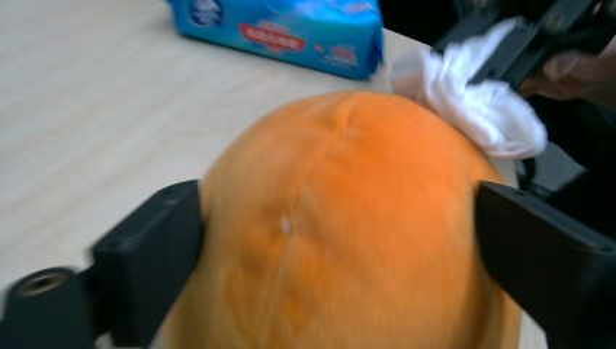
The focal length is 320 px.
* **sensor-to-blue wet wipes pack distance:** 28.8 centimeters
